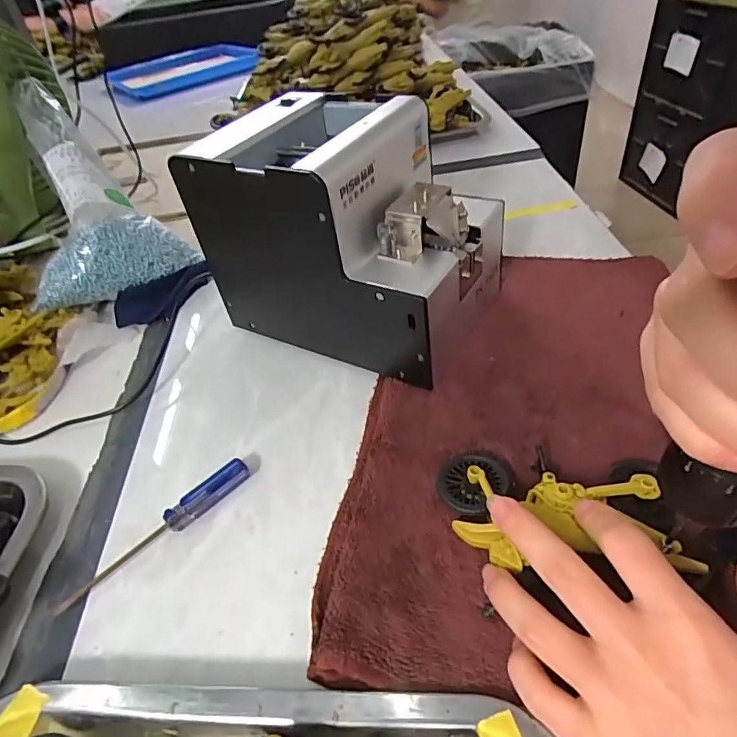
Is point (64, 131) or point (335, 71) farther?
point (335, 71)

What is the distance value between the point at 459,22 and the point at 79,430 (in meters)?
1.599

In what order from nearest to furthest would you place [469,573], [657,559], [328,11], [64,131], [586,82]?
1. [657,559]
2. [469,573]
3. [64,131]
4. [328,11]
5. [586,82]

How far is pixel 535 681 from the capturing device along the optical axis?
19.2 centimetres

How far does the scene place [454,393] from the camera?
0.323m

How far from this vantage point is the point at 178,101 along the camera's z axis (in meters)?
0.989

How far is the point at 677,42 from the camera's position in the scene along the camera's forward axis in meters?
1.619

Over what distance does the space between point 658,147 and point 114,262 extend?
6.674ft

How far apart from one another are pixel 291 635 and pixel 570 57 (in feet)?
4.727

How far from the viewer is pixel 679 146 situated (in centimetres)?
177.9

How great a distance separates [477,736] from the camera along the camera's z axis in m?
0.194

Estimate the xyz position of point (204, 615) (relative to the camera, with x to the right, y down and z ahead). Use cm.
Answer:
(-8.3, 12.5, 25.2)

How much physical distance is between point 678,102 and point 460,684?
2.124m

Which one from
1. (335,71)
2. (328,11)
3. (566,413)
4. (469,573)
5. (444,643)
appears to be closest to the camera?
(444,643)

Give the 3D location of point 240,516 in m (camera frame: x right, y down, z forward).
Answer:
(-0.074, 0.086, 0.290)

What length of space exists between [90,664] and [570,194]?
539 mm

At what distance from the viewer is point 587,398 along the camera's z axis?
31.0 centimetres

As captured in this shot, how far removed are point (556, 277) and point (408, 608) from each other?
0.925 ft

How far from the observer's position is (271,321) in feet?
1.256

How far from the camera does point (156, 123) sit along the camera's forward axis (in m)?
1.017

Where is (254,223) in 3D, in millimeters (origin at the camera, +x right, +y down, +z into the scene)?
(-77, -98, 335)

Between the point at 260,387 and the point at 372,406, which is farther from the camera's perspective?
the point at 260,387
